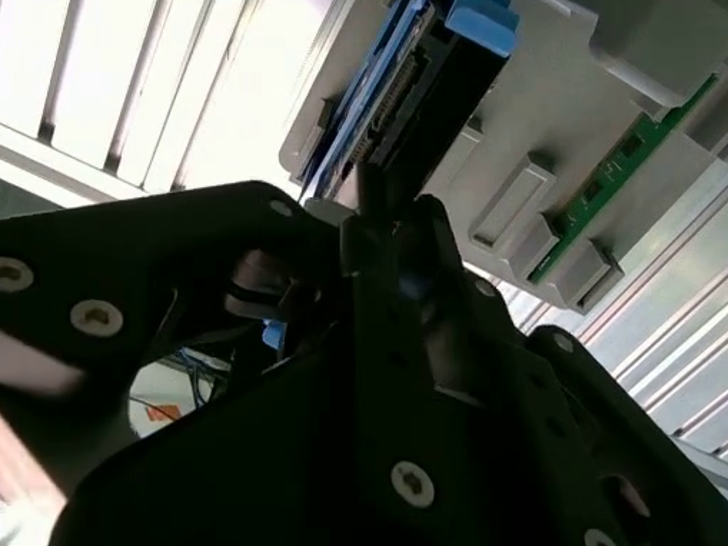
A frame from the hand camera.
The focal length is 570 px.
> Guess how far the point at [694, 140] is from the lens.
It's 0.288 meters away.
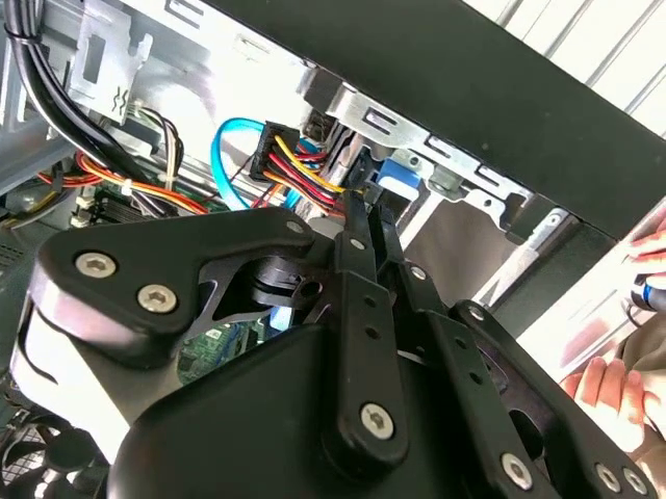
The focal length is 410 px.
> Guess how far the point at [122, 258] is from the lens.
It's 0.074 meters away.
